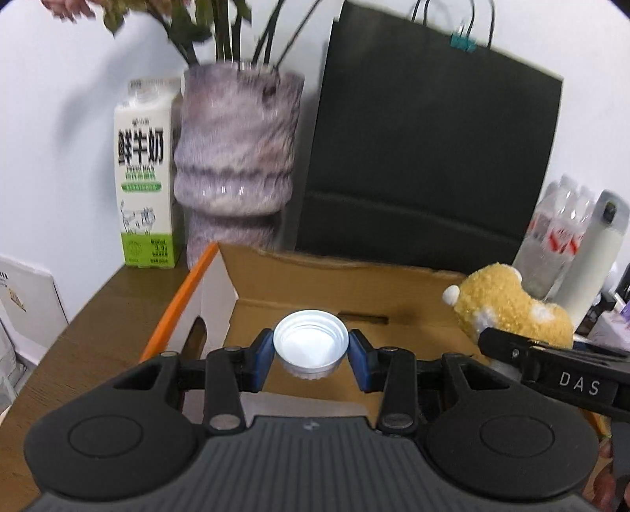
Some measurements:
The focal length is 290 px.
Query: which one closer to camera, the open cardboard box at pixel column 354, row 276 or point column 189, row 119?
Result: point column 189, row 119
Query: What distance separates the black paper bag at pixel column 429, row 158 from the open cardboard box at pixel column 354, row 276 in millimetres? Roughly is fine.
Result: 141
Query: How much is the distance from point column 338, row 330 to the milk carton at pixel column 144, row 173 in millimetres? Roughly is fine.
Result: 280
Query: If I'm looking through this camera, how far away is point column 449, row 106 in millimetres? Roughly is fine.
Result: 235
